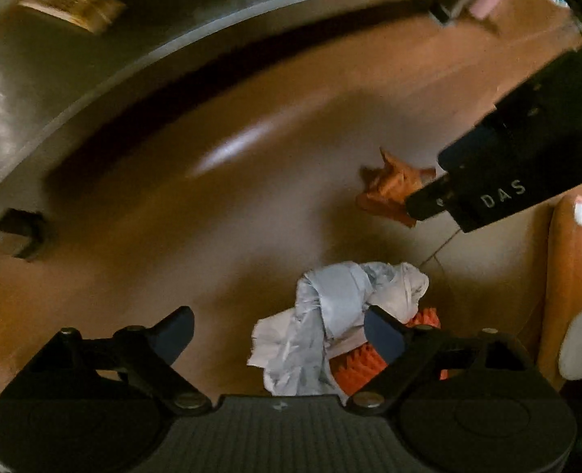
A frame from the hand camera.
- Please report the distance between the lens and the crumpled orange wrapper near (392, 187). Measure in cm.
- 23cm
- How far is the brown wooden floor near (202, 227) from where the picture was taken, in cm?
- 23cm
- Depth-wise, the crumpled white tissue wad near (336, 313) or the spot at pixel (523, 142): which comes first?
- the spot at pixel (523, 142)
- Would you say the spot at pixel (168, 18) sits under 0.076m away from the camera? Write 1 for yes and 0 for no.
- 0
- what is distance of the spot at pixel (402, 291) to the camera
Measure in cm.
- 21cm
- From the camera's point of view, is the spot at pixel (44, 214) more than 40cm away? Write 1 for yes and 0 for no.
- 0
